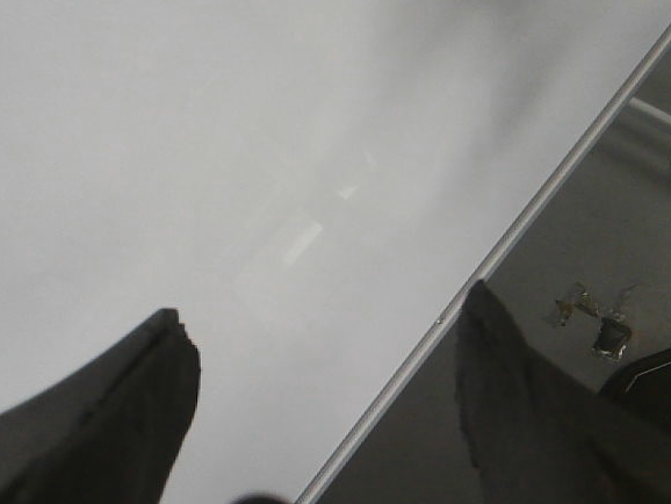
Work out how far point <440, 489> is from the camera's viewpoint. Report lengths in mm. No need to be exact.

1076

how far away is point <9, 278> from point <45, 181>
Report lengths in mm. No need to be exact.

51

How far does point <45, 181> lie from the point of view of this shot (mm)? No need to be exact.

273

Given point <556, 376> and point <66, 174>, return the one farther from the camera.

point <66, 174>

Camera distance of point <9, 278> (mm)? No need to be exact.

279

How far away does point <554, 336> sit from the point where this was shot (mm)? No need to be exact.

1106

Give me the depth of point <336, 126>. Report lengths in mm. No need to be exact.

351

